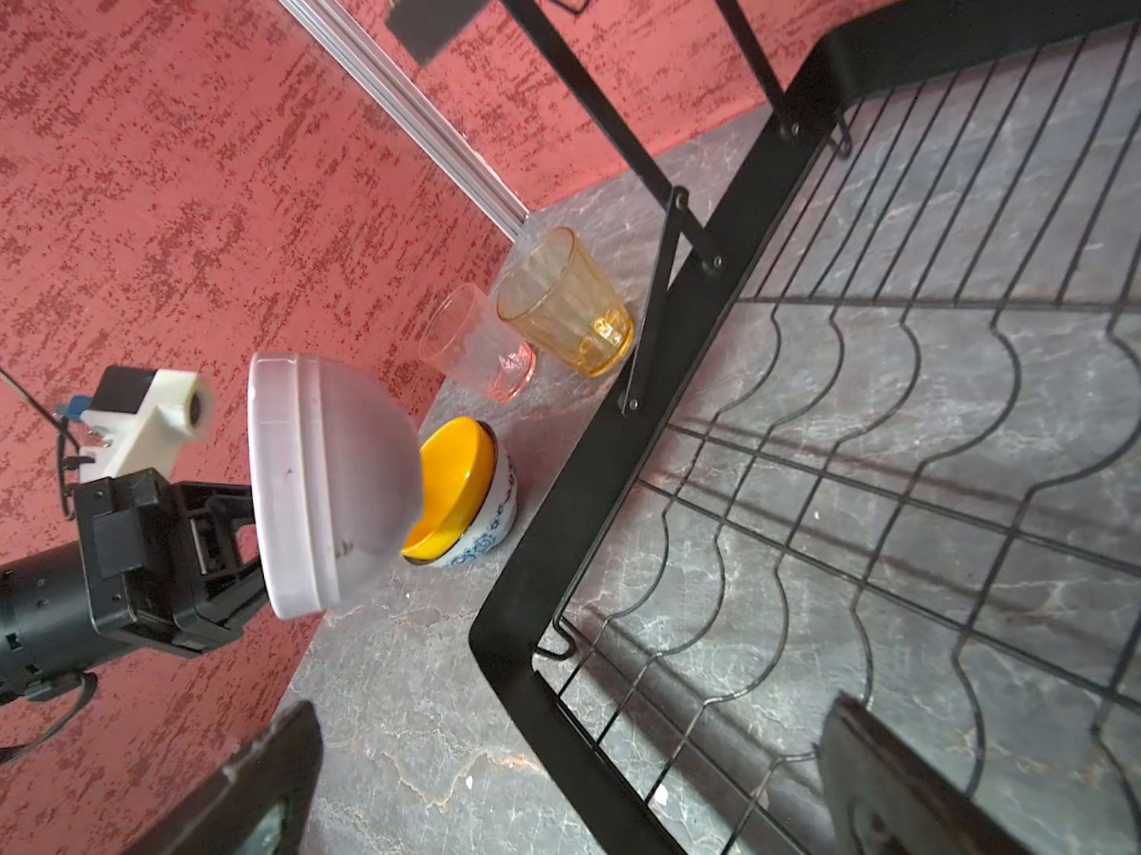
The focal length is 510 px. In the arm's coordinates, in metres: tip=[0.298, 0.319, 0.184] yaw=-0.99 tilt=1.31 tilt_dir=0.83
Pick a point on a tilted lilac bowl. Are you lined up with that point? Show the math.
Tilted lilac bowl: at (349, 472)
Where the gripper would land, going straight down: (869, 833)
Offset right in the picture ≈ -0.108 m
Offset up in the picture ≈ 0.113 m
Picture right, in the arm's axes = (cos(yaw), sin(yaw)) = (cos(-0.99), sin(-0.99)) = (0.549, -0.836)
Picture up, in the arm's axes = (-sin(yaw), cos(yaw)) = (0.836, 0.549)
Move = offset right × picture right + offset up × picture up = -0.108 × (0.549, -0.836) + 0.113 × (0.836, 0.549) = (0.035, 0.152) m
Target = tip + move = (0.298, 0.319) + (0.035, 0.152) = (0.333, 0.471) m
Length of the move = √(0.035² + 0.152²) = 0.156 m
Lined up (within 0.02 m)? 0.156 ≥ 0.02, so no
